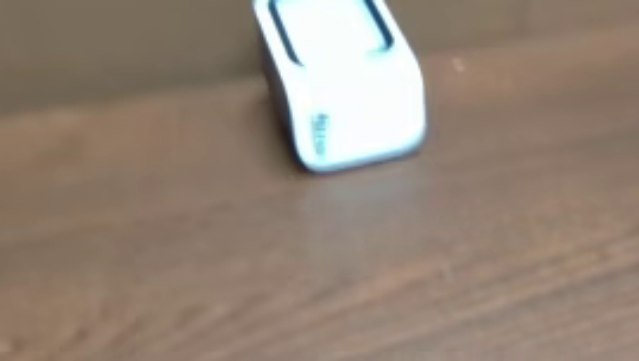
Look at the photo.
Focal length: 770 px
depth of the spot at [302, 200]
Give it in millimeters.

About 488 mm

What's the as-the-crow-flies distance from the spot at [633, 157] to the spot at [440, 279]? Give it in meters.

About 0.172 m

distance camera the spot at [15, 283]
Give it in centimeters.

About 44.0 cm

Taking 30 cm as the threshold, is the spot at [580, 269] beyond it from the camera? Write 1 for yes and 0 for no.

1

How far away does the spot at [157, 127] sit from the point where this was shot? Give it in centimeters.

About 57.5 cm

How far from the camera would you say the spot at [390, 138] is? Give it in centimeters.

About 51.0 cm

